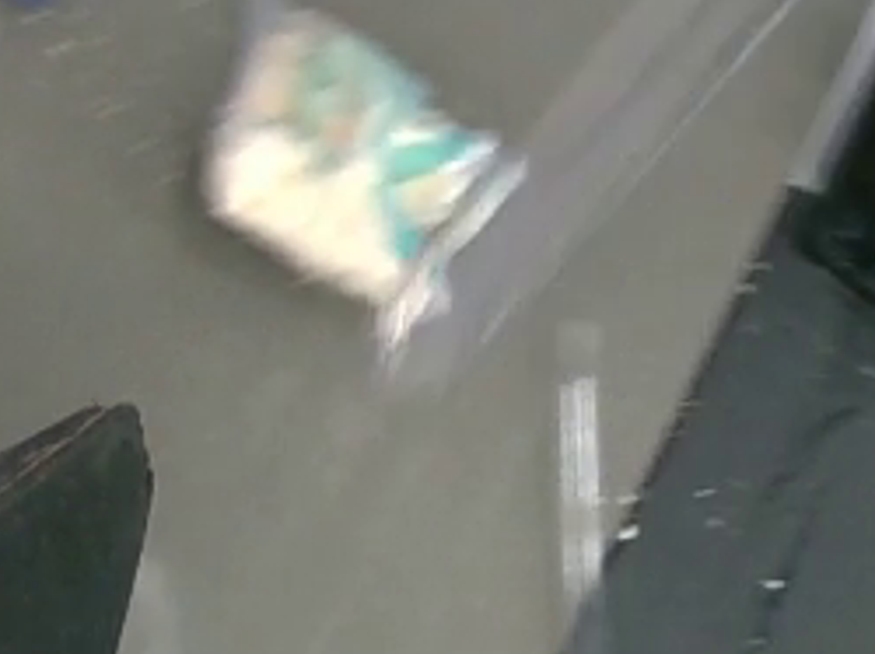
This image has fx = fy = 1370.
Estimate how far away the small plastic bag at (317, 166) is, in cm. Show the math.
True span ≈ 7.1 cm
Edge pixels: (265, 247), (389, 56)
Span in the image = √((389 - 265)² + (247 - 56)²) = 228 px
Depth = focal length · true span / span in the image = 1370 · 7.1 / 228 = 42.7 cm
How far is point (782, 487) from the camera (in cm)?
48.5
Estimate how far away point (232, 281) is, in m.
0.42
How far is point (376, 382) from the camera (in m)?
0.44
